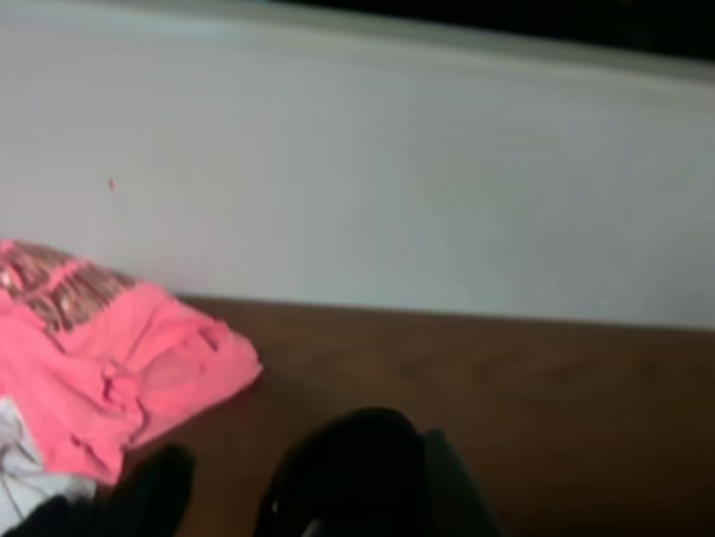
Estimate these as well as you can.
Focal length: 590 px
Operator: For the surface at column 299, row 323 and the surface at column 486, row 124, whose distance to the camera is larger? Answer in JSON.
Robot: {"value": "surface at column 299, row 323"}
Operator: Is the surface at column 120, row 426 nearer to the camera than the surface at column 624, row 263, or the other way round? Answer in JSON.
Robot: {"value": "surface at column 120, row 426"}
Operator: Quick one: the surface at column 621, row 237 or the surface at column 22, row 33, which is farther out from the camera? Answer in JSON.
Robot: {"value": "surface at column 621, row 237"}
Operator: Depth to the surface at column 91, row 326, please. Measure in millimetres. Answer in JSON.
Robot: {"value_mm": 699}
